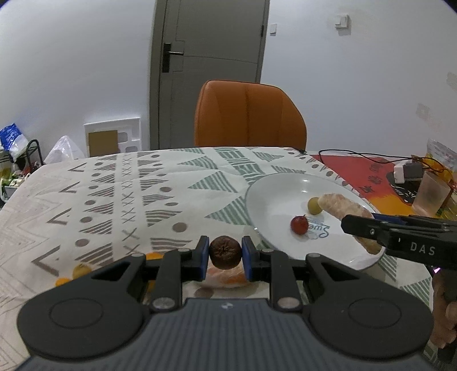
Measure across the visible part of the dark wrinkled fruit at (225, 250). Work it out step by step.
True size ~ 2.2 cm
Edge pixels: (225, 235), (225, 269)
Size in the image = 269 - 235 = 34 px
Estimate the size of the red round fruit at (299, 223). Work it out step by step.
True size ~ 2.5 cm
Edge pixels: (299, 215), (299, 235)
Size in the image = 235 - 215 = 20 px
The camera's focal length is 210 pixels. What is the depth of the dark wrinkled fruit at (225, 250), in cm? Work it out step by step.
Distance = focal length * true size / size in the image = 210 * 2.2 / 34 = 13.6 cm
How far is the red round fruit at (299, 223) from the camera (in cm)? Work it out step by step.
Distance = focal length * true size / size in the image = 210 * 2.5 / 20 = 26.2 cm
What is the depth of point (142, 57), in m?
1.219
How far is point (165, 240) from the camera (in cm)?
23.7
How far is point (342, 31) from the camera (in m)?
0.744
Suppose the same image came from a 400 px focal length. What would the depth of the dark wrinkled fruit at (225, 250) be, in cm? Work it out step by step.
Distance = focal length * true size / size in the image = 400 * 2.2 / 34 = 25.9 cm
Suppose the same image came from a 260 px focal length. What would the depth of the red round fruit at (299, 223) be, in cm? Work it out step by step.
Distance = focal length * true size / size in the image = 260 * 2.5 / 20 = 32.5 cm
